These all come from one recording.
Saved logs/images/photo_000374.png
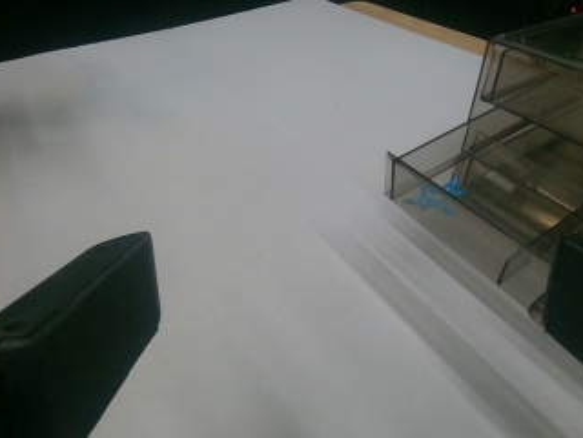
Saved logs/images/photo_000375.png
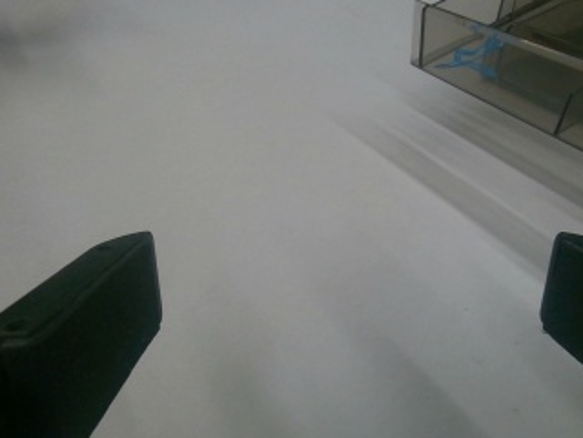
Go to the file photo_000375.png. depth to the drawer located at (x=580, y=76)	13 cm
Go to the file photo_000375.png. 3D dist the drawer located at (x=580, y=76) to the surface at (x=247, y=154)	15 cm
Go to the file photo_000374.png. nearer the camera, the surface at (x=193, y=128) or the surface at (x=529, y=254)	The surface at (x=529, y=254)
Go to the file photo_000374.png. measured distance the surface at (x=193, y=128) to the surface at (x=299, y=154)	11 cm
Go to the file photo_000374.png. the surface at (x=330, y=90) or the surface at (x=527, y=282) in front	The surface at (x=527, y=282)
